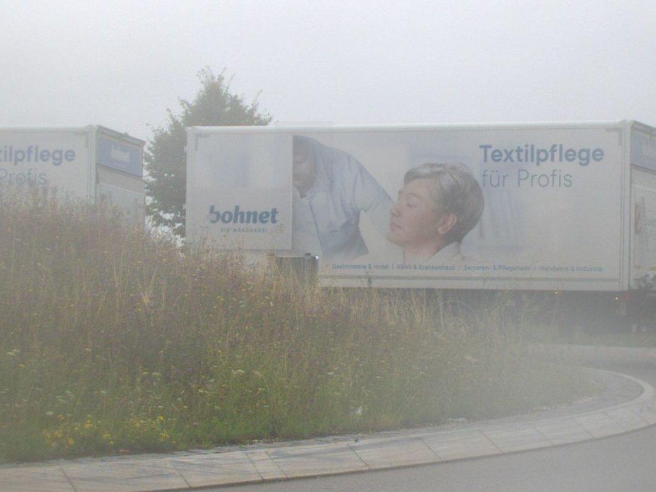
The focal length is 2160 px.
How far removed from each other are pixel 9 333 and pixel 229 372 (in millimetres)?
2873

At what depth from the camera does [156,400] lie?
13980 millimetres

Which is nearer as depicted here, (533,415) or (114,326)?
(114,326)

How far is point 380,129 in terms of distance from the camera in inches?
1321

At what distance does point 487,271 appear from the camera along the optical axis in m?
32.8

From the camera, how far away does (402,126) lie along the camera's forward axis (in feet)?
110

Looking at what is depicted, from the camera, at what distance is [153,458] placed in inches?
539

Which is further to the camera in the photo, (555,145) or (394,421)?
(555,145)

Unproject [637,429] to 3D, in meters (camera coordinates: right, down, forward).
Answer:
(2.43, 1.43, 16.99)

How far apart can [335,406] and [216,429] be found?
1.99 meters

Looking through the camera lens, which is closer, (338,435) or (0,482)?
(0,482)

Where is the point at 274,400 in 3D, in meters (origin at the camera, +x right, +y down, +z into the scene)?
(-0.35, 1.02, 14.27)

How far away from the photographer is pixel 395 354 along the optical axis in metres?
18.5

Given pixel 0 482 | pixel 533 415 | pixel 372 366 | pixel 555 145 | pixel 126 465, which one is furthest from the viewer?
pixel 555 145

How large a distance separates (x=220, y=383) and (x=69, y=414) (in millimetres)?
1143

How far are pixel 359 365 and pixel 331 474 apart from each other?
486 centimetres

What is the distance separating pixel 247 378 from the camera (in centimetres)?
1426

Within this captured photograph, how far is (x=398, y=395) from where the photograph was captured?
15678 millimetres

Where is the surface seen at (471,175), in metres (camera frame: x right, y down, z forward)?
(2.20, -1.07, 32.99)

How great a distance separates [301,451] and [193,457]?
0.72 metres

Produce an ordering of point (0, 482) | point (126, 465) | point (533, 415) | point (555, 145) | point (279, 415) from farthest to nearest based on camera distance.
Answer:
point (555, 145)
point (533, 415)
point (279, 415)
point (126, 465)
point (0, 482)

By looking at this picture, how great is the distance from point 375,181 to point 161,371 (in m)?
17.6

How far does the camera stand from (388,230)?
33495mm
